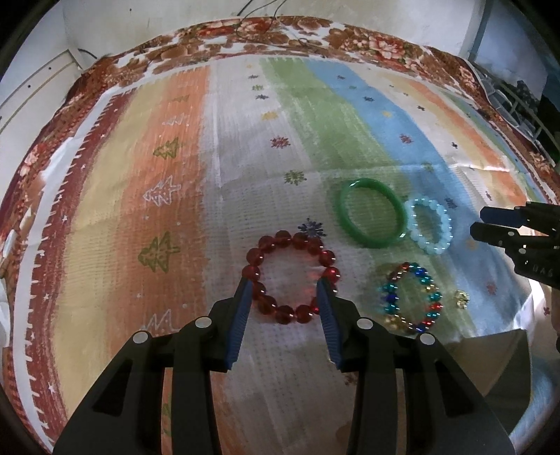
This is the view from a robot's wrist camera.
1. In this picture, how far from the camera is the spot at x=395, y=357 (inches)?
2.5 inches
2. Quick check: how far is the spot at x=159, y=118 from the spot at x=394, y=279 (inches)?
14.7 inches
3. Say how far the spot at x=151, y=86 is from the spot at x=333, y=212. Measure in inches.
19.1 inches
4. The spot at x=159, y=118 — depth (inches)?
10.2 inches
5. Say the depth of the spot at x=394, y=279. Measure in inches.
6.4 inches
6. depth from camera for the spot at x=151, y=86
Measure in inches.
13.2 inches
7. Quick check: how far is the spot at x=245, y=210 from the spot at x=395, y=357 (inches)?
6.2 inches
